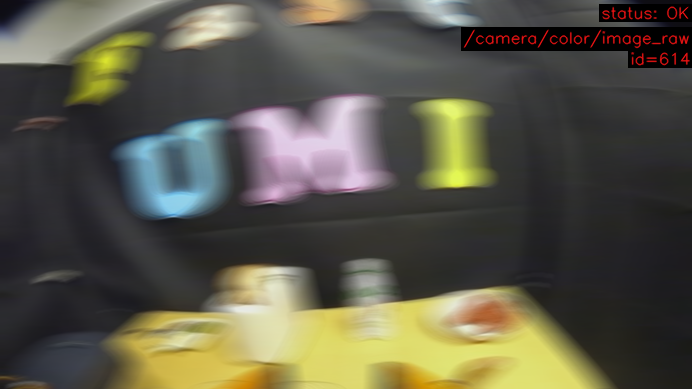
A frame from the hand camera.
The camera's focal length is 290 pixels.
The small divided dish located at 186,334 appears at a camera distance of 22.0 inches.
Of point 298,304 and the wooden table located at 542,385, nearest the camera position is the wooden table located at 542,385.
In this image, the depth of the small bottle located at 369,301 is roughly 20.7 inches.
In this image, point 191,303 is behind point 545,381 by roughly 18.5 inches.
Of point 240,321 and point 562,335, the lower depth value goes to point 240,321.
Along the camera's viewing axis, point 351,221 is 31.0 inches out.
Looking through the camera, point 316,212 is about 30.8 inches away.
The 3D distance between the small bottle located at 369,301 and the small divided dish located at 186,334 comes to 19.2 inches.
